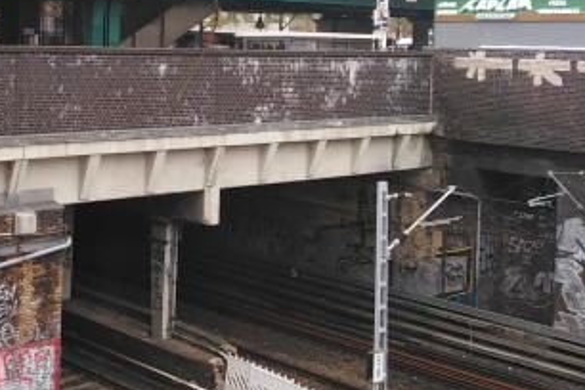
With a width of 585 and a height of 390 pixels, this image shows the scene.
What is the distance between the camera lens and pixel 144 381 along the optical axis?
18681mm

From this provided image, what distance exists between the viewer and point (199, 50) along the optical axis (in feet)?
57.8

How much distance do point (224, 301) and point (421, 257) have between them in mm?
4343

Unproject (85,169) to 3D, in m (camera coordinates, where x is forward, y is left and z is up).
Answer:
(16.55, 3.20, 0.39)

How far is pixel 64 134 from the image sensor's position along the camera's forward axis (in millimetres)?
15836

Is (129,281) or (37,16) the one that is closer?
(129,281)

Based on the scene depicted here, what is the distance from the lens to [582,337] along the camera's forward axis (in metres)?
19.5

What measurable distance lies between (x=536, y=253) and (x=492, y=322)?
236 cm

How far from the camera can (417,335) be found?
20573mm

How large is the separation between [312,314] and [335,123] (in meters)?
4.26

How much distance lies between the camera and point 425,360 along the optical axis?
1983 centimetres

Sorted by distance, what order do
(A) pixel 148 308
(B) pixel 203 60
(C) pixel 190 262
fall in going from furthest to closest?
(C) pixel 190 262 → (A) pixel 148 308 → (B) pixel 203 60

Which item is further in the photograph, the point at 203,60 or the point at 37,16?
the point at 37,16

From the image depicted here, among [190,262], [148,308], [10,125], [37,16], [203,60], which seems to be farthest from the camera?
[37,16]

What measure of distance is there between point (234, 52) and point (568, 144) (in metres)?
6.70

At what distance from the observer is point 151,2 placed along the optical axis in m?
31.1

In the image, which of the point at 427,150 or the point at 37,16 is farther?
the point at 37,16

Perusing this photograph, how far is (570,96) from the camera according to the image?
2072 centimetres

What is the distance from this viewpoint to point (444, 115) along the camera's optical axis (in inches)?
895

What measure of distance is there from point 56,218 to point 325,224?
9.24m

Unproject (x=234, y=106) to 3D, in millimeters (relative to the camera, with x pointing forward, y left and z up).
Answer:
(18617, 1003, 1529)

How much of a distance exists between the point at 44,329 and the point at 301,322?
7827 mm

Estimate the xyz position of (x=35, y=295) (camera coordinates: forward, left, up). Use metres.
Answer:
(15.24, 3.65, -1.44)
